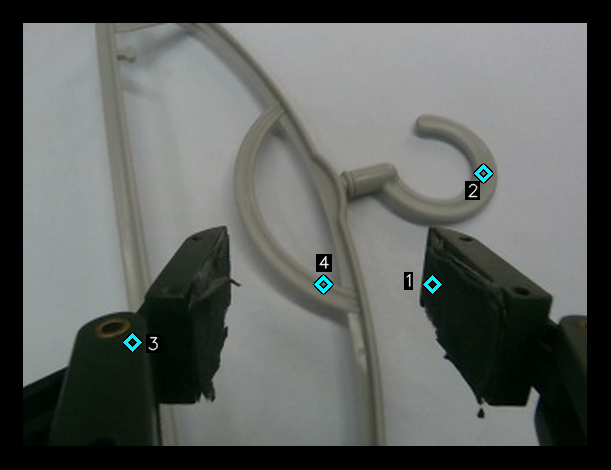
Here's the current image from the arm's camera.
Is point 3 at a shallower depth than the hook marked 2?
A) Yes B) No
A
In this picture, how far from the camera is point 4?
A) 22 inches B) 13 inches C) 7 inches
C
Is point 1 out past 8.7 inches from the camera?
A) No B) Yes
A
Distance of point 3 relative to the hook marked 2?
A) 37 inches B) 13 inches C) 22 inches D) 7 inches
D
